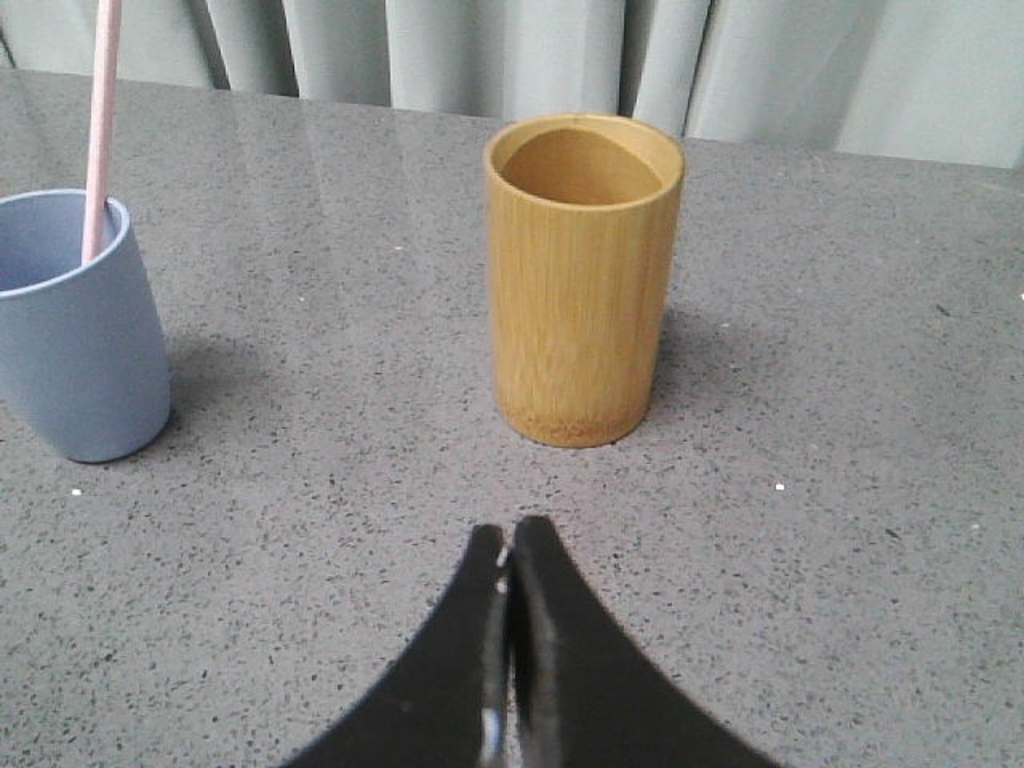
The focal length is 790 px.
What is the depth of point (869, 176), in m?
0.557
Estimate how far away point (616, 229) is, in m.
0.285
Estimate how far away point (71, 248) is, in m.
0.347
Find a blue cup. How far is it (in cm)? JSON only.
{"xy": [84, 356], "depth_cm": 31.0}
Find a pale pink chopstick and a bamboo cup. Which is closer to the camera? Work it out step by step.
Pale pink chopstick: pixel (101, 96), depth ≈ 30.5 cm
Bamboo cup: pixel (584, 188), depth ≈ 35.0 cm
Depths: 30.5 < 35.0
Answer: pale pink chopstick
